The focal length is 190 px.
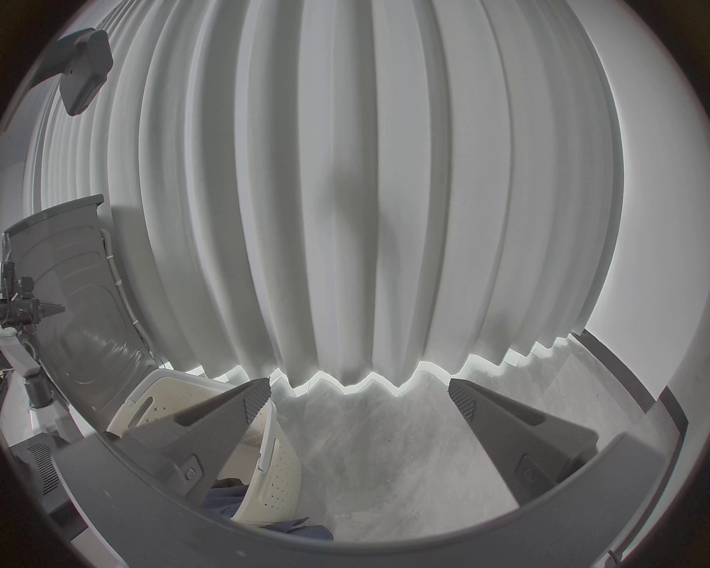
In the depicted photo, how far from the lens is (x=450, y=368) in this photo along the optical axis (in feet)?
2.312

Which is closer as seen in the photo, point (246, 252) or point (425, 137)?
point (425, 137)

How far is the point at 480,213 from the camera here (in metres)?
0.476

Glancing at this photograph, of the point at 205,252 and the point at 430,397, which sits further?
the point at 430,397

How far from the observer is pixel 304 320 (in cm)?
63.8

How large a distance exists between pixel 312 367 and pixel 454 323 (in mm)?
566

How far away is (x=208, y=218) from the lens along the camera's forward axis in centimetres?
43.7

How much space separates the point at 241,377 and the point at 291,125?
3.127 feet

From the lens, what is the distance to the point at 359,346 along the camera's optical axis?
25.87 inches

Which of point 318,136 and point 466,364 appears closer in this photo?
point 318,136

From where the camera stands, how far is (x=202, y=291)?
1.952 ft

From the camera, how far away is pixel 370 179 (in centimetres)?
47.0

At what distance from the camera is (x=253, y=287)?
23.76 inches

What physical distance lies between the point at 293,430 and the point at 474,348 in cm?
78.4

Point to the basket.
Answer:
(276,474)

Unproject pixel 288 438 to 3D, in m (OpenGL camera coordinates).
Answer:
(-0.219, -0.509, -0.511)

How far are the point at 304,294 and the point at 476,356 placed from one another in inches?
32.62

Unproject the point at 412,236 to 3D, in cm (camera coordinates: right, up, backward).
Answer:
(15.0, 12.4, -49.3)
